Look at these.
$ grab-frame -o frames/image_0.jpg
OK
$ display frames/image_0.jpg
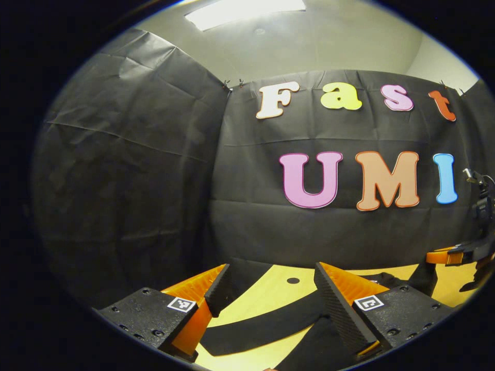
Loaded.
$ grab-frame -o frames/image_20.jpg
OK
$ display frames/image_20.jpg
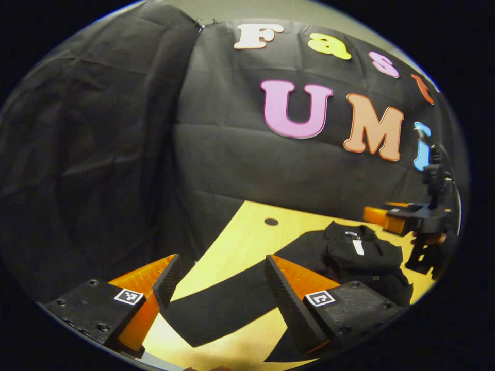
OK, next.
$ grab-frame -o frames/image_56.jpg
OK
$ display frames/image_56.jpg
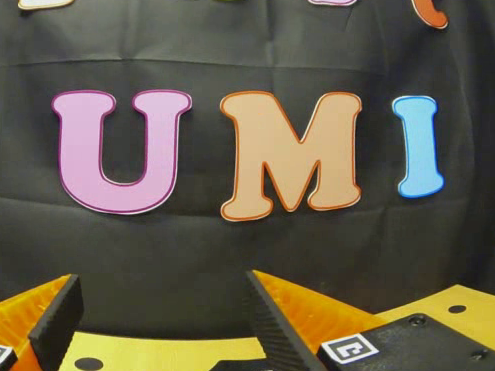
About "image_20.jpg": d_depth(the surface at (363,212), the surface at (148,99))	19 centimetres
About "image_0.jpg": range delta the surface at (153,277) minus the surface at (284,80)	-39 centimetres
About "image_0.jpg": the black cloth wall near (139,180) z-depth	54 centimetres
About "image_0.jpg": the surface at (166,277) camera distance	55 centimetres
